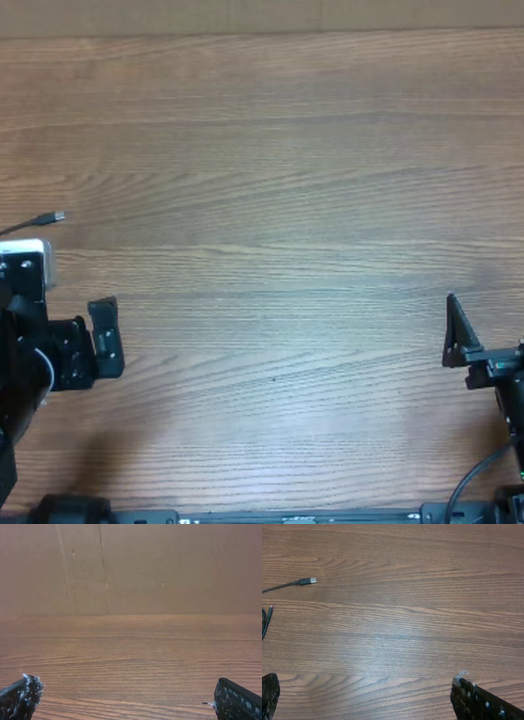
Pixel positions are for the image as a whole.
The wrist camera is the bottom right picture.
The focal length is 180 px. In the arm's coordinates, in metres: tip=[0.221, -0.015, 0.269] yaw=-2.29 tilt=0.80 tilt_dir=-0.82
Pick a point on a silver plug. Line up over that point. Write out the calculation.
Silver plug: pixel (307, 580)
Going straight down, the gripper lands at: (353, 685)
Offset right in the image ≈ -0.116 m
Offset up in the image ≈ 0.231 m
Image right, in the arm's axes = (cos(yaw), sin(yaw)) = (cos(-2.29), sin(-2.29)) = (-0.659, -0.752)
Image up, in the arm's axes = (-sin(yaw), cos(yaw)) = (0.752, -0.659)
Move = offset right × image right + offset up × image up = -0.116 × (-0.659, -0.752) + 0.231 × (0.752, -0.659) = (0.250, -0.065) m
Target = tip + move = (0.221, -0.015) + (0.250, -0.065) = (0.471, -0.080) m
Distance to move = √(0.250² + (-0.065)²) = 0.258 m
Already lined up (within 0.02 m)? 0.258 ≥ 0.02, so no
